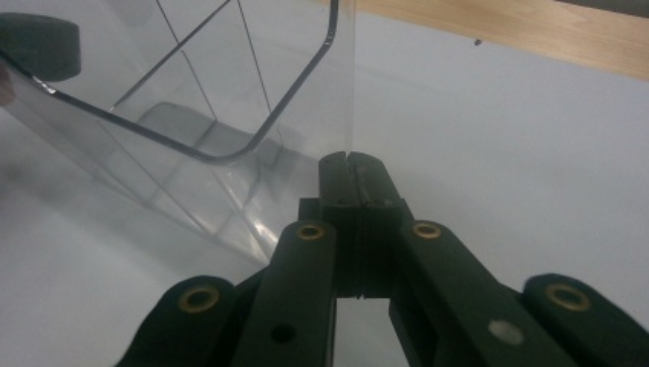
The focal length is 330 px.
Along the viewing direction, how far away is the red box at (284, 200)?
not in frame

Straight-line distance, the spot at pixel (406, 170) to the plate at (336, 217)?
not in this picture

